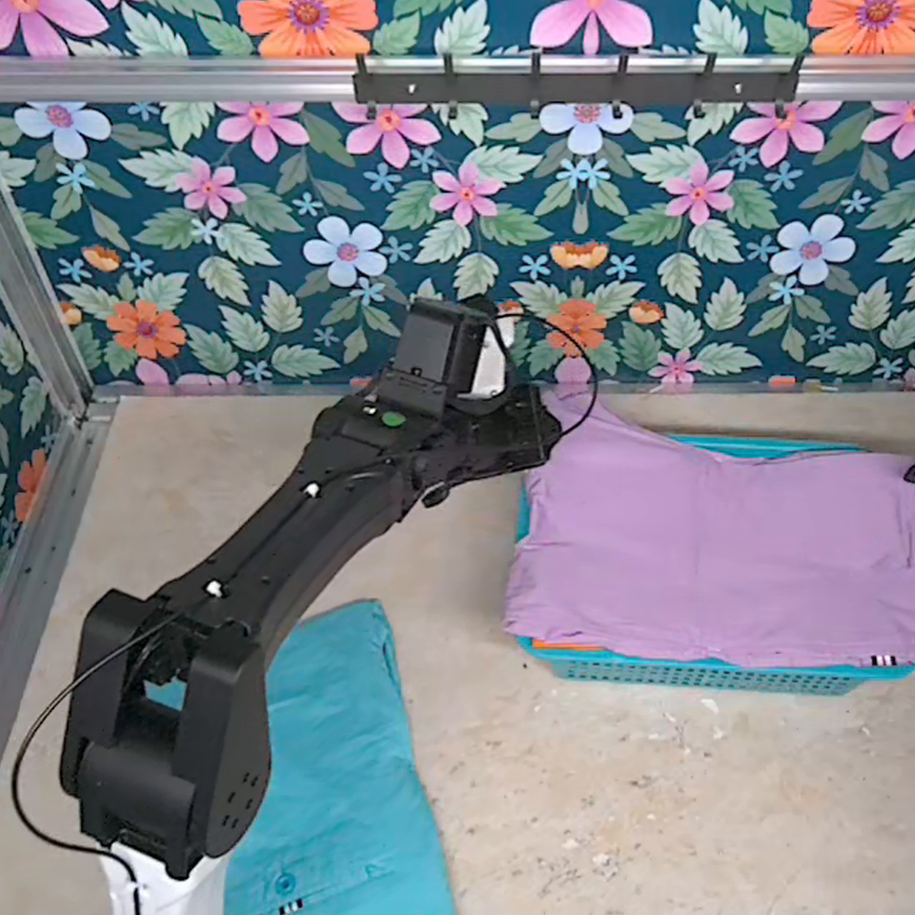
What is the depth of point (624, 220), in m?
1.10
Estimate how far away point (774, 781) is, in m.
0.93
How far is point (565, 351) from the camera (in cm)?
123.7
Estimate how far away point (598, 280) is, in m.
1.16
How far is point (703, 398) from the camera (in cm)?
124.0
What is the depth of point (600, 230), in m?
1.10
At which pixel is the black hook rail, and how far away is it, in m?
(448, 87), 0.947 m
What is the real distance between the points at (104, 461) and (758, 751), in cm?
76.6
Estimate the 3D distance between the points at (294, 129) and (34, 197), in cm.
28.6
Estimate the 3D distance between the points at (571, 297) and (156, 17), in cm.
49.6
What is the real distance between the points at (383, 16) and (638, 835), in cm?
75.0
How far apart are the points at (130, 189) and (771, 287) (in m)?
0.69
